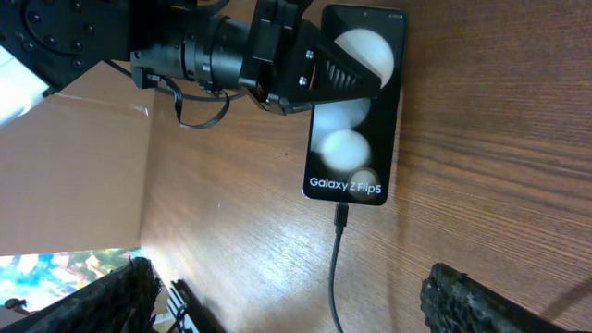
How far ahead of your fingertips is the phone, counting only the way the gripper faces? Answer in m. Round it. Approximately 0.17 m
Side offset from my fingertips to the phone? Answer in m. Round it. Right by 0.05 m
